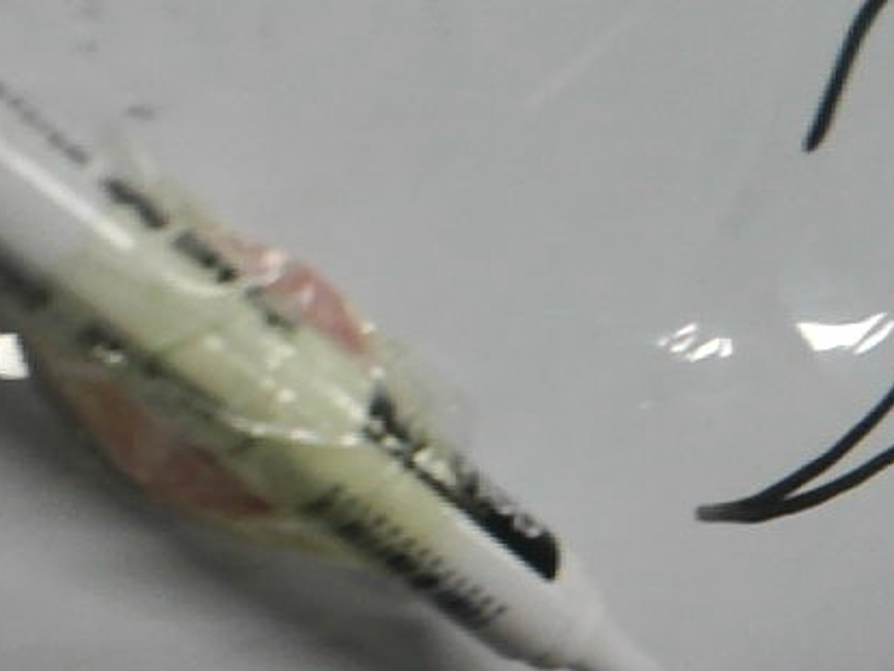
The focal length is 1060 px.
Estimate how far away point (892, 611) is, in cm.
15.7
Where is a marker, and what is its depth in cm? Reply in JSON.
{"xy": [184, 339], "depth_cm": 9.0}
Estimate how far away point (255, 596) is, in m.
0.12
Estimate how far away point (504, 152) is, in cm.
12.0
